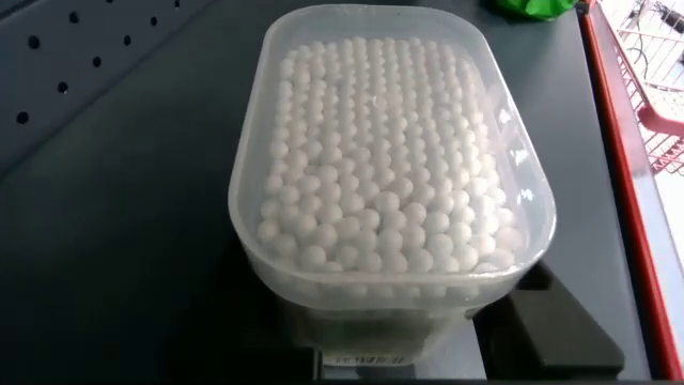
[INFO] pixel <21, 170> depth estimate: 15.8 cm
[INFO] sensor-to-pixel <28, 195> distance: 15.3 cm
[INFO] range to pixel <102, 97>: 19.0 cm
